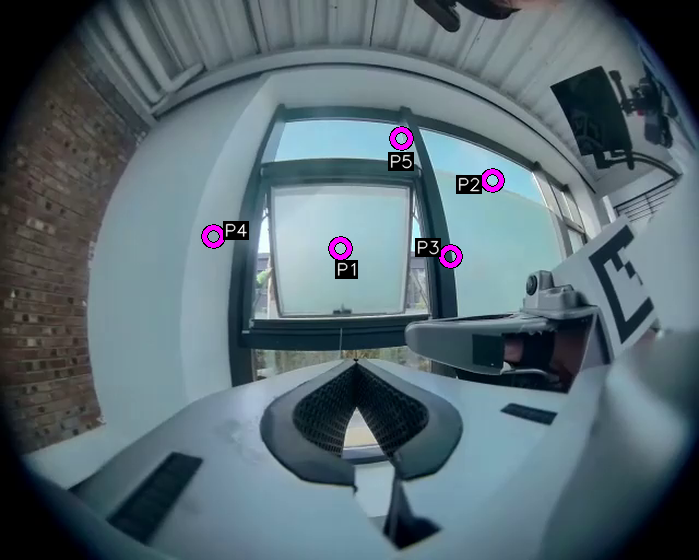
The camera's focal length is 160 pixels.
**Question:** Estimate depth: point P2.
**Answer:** 92.3 cm.

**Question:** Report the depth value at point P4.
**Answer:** 47.9 cm.

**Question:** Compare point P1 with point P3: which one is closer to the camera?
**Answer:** Point P3.

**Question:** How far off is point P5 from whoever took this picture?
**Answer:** 95.9 cm.

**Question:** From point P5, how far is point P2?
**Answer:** 76.0 cm.

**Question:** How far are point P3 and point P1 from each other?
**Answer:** 57.5 cm.

